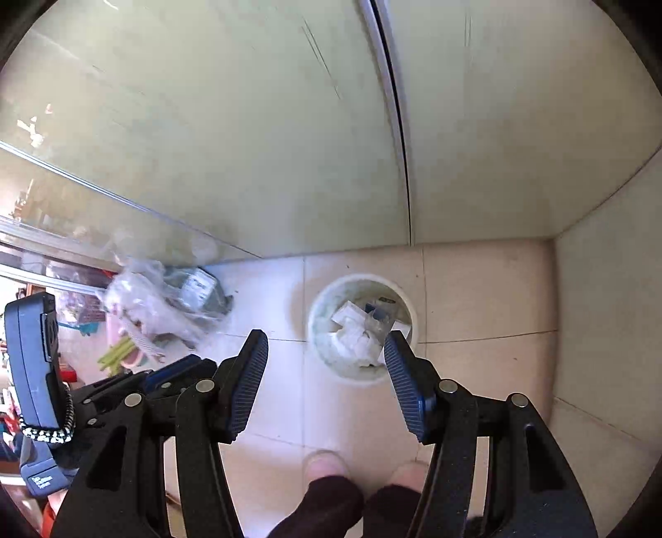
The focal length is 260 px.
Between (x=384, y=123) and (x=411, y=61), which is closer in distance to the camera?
(x=411, y=61)

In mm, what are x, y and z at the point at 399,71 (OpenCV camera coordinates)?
(36, -97, 90)

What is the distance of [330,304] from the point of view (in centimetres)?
43.2

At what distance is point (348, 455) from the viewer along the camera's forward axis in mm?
495

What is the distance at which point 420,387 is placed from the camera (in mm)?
76

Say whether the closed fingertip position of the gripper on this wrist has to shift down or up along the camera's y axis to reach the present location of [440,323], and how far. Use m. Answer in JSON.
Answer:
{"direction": "down", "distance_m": 0.064}

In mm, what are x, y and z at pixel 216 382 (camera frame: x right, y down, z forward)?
(-38, 38, 78)

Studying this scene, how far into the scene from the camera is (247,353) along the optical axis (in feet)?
0.312

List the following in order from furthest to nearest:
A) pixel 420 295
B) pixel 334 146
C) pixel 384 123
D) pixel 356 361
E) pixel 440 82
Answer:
1. pixel 420 295
2. pixel 356 361
3. pixel 334 146
4. pixel 384 123
5. pixel 440 82

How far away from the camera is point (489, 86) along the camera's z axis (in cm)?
8.4

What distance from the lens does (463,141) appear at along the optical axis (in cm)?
13.6

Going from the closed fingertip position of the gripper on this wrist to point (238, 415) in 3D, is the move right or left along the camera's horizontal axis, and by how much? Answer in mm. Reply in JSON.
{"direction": "left", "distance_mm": 29}

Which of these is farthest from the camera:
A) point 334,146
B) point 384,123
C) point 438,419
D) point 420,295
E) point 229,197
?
point 420,295

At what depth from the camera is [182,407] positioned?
0.204 ft

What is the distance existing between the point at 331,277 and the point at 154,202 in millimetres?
412

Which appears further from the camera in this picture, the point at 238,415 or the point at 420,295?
the point at 420,295

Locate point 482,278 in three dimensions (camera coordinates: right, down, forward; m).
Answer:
(0.320, 0.010, 0.444)

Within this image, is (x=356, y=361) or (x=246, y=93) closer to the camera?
(x=246, y=93)

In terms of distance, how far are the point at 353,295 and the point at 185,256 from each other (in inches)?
12.14

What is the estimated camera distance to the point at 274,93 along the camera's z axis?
0.355 feet

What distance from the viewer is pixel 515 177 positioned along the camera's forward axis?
0.163 metres

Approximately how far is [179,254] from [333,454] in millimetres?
561

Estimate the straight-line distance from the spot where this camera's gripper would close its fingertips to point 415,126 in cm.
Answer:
13.8

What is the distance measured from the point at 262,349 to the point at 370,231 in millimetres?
248

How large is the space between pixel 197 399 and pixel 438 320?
487 mm

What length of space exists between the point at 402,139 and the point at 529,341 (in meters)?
0.499

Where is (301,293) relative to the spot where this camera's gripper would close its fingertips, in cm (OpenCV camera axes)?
(-5.5, 1.0, 46.6)
